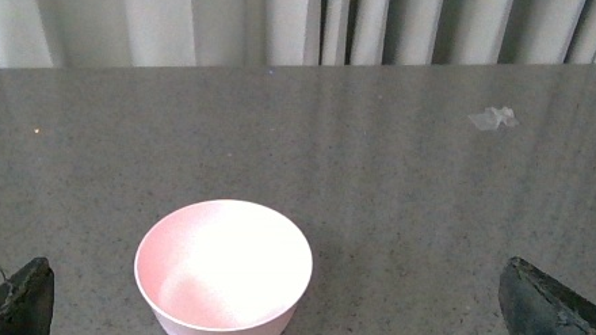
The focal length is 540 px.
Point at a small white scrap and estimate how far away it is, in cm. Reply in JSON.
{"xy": [489, 121], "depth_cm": 57.8}
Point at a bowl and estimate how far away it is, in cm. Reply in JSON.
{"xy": [224, 266], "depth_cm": 39.8}
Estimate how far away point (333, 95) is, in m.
0.61
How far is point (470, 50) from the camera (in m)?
0.71
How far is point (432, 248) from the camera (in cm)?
42.8
